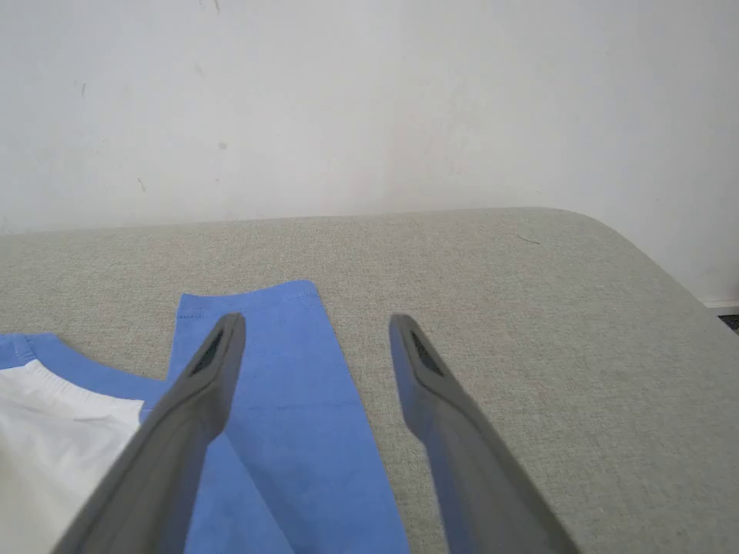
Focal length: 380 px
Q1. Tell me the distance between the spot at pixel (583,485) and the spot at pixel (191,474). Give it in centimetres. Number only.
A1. 19.9

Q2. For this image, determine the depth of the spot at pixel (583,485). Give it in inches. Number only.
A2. 7.7

